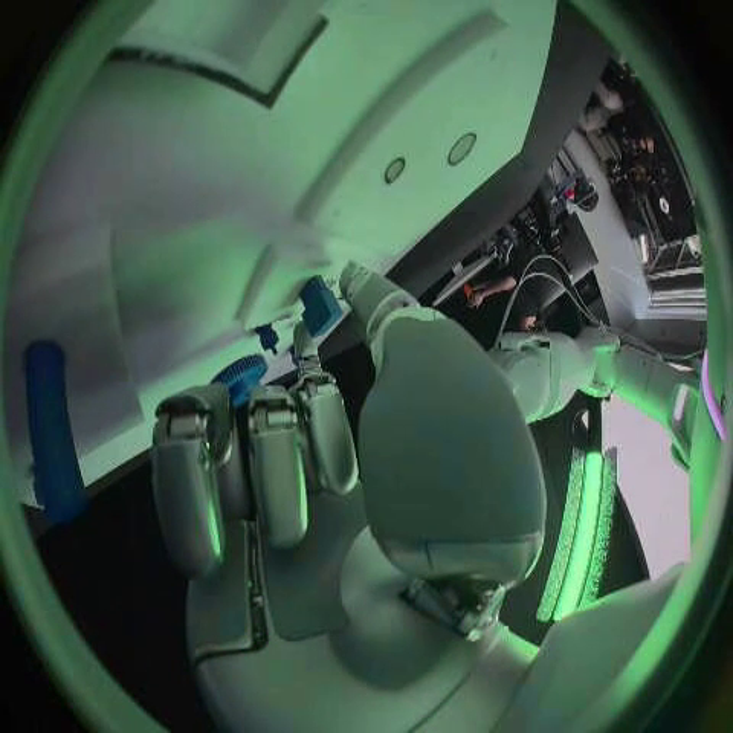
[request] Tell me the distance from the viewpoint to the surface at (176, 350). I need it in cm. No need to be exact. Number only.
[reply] 9
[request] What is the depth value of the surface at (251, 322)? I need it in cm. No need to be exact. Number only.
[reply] 12
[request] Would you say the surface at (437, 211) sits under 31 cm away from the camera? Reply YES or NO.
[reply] YES
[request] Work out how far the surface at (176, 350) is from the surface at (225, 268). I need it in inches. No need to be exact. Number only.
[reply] 2
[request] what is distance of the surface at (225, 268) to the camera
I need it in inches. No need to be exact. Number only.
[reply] 3
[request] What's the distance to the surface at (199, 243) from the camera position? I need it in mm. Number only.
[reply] 55
